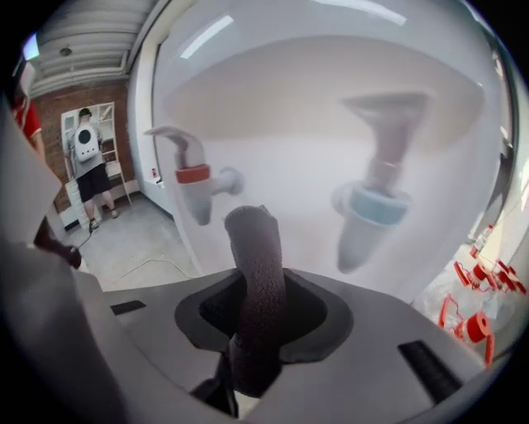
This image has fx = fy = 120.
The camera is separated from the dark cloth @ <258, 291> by 7.3 cm.
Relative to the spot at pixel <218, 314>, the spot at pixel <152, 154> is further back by 140.7 cm.
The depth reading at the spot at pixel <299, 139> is 7.8 cm.
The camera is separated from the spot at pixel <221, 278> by 7.8 cm.
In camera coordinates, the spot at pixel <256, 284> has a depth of 7.4 cm.
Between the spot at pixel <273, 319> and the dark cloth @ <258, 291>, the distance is 2.3 cm.
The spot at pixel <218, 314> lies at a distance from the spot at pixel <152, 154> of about 240.9 cm.
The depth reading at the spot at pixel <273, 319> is 6.7 cm.
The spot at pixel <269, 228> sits 8.6 cm from the camera.
